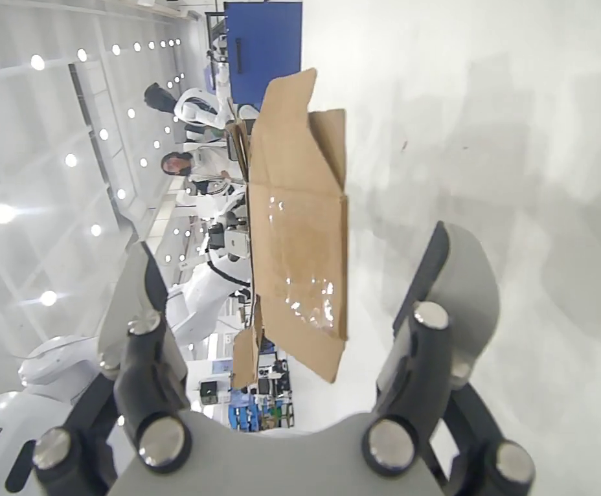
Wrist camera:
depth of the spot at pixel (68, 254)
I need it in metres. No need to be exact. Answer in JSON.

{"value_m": 4.6}

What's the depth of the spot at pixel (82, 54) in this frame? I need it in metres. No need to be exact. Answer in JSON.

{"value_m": 4.8}

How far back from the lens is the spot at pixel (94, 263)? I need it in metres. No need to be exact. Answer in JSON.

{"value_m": 5.0}

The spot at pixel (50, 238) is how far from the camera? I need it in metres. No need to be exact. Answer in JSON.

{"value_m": 4.3}

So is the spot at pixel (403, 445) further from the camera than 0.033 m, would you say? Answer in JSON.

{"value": true}

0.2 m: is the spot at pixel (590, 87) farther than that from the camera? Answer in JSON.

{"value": false}

